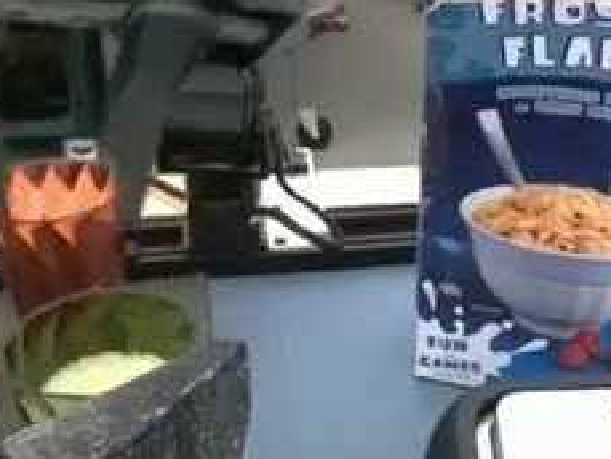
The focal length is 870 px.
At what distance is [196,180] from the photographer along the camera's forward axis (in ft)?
2.22

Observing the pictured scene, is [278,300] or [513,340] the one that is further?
[278,300]

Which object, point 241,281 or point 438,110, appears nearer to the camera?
point 438,110

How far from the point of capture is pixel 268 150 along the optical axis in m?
0.67

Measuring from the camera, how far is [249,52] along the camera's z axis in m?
0.38

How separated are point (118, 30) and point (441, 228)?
0.24m

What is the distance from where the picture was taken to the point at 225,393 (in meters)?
0.10

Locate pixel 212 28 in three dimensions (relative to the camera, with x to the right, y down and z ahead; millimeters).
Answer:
(-34, -79, 349)

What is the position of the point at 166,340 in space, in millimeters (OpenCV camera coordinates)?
(-68, 57, 463)

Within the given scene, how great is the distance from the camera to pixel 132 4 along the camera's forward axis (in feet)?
1.10

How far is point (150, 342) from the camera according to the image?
0.47m

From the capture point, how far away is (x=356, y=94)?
3220 millimetres

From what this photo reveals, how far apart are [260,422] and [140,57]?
0.29m

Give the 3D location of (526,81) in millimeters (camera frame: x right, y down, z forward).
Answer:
(120, -80, 452)

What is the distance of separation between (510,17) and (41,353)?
0.29m

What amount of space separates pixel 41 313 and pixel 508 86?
267 mm

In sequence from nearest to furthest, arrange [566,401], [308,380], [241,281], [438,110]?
[566,401]
[438,110]
[308,380]
[241,281]

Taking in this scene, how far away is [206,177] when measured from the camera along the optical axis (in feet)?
2.22

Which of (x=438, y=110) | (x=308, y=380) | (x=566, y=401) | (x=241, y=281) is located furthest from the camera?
(x=241, y=281)

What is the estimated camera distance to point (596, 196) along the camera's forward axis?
1.536ft

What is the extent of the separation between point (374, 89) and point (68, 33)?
299.8cm

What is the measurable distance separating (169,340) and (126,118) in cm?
15.7

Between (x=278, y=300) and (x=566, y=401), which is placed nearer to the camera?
(x=566, y=401)
